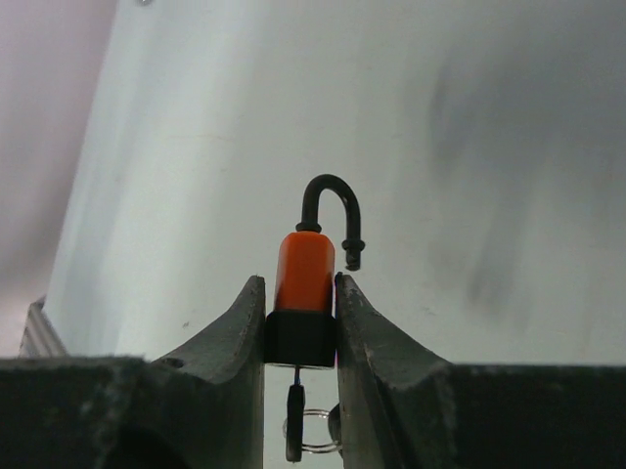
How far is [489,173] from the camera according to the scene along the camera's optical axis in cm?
19.7

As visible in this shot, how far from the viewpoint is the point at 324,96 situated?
11.06 inches

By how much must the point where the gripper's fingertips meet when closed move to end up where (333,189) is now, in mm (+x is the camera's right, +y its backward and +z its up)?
(12, -31, 37)

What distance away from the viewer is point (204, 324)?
0.336 m

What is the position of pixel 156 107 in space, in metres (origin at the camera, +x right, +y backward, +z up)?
(-0.174, -0.462, 0.141)

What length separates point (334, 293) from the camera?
13.4 cm

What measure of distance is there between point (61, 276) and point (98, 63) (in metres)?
0.343

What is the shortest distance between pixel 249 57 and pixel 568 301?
296 mm

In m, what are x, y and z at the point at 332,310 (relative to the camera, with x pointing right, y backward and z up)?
(0.006, -0.131, -0.023)

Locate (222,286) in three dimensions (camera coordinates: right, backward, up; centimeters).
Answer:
(-7.1, -32.8, -4.1)

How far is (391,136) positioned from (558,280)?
0.115 metres

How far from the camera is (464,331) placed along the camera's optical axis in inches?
7.65

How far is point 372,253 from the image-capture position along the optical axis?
235 millimetres

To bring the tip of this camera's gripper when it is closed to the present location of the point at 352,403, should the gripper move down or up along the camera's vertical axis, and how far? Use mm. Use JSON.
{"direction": "down", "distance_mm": 20}

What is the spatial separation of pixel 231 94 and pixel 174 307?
0.194 m

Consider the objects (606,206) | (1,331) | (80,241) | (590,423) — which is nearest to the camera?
(590,423)

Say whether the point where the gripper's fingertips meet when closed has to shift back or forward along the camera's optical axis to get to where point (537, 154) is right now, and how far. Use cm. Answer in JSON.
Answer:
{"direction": "forward", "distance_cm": 3.5}

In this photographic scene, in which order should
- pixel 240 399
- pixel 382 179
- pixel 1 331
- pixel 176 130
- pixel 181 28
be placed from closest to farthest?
pixel 240 399, pixel 382 179, pixel 176 130, pixel 181 28, pixel 1 331

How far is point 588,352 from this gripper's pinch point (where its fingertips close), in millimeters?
112

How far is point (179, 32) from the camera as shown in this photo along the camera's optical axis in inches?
17.77

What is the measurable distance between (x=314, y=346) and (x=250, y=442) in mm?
39

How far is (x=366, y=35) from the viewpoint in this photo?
0.263m

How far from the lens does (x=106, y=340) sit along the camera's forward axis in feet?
1.527

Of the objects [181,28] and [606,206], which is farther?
[181,28]

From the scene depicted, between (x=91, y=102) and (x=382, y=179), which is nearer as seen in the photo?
(x=382, y=179)

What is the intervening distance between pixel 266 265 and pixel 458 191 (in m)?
0.143

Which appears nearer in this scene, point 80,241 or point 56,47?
point 80,241
